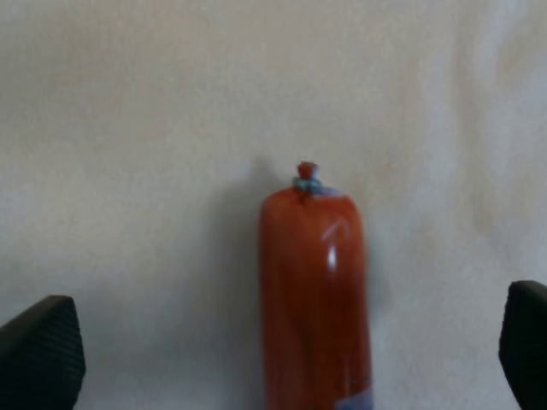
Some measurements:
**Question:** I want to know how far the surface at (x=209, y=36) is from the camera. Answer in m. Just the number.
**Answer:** 0.150

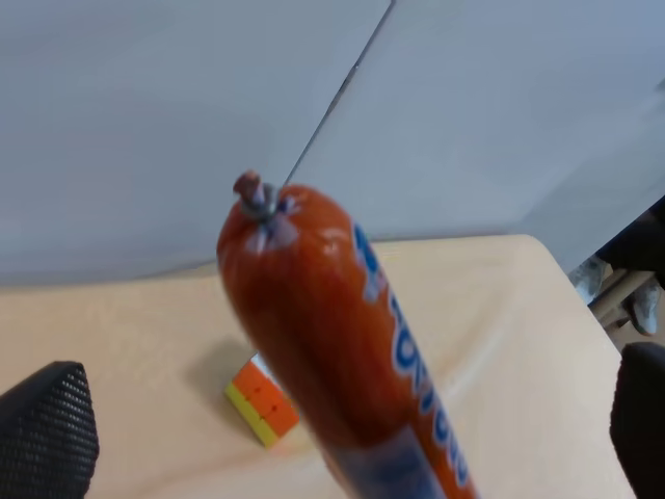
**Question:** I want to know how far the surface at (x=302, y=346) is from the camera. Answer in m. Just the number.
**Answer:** 0.109

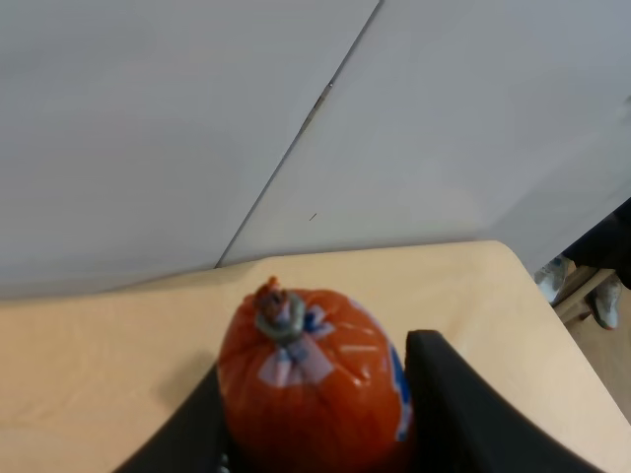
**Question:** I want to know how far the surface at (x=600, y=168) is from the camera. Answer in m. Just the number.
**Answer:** 0.869

